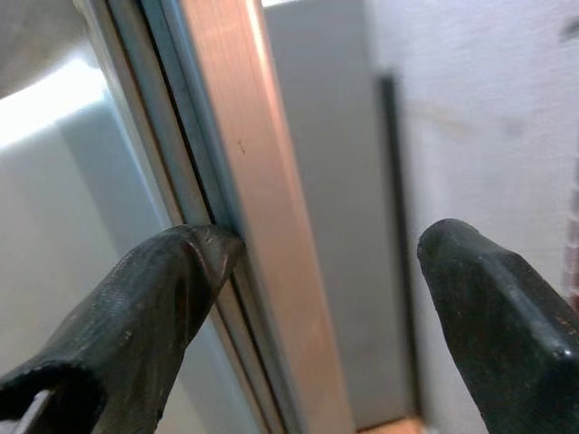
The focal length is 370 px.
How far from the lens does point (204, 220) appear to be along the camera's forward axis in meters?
0.10

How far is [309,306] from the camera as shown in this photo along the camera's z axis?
0.11 metres

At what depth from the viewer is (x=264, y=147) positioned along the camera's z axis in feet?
0.29

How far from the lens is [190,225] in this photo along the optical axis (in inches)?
3.45

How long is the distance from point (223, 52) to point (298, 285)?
0.210ft

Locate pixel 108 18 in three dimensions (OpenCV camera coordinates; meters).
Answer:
(-0.039, -0.042, 0.079)

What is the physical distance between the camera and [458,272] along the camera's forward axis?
0.259ft

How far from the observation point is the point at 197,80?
0.09 metres

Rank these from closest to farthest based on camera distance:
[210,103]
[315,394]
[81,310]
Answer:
[81,310]
[210,103]
[315,394]

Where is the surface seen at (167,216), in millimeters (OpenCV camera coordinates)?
(-35, 1, 105)

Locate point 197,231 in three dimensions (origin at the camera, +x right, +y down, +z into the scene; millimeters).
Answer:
(-21, 4, 85)

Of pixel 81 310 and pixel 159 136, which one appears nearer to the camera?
pixel 81 310

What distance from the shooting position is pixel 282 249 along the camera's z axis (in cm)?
10.1

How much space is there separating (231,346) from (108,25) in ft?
0.29

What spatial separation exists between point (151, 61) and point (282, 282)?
0.213 ft

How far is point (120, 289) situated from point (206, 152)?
4.0cm

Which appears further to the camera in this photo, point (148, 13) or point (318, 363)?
point (318, 363)

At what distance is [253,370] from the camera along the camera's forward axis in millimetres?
115

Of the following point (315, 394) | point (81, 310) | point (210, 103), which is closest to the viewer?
point (81, 310)

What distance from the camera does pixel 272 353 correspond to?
113 millimetres

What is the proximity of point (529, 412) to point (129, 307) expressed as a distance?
69mm

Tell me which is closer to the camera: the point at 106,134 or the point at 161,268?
the point at 161,268

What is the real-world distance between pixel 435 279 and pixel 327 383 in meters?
0.06
